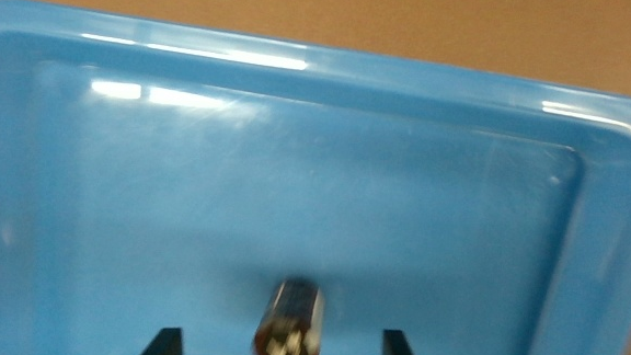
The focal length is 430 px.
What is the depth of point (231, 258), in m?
0.231
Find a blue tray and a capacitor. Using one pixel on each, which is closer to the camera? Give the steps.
Blue tray: pixel (152, 170), depth ≈ 22.4 cm
Capacitor: pixel (288, 334), depth ≈ 18.2 cm
Depths: 18.2 < 22.4
Answer: capacitor
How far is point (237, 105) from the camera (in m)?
0.214
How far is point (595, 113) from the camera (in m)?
0.173
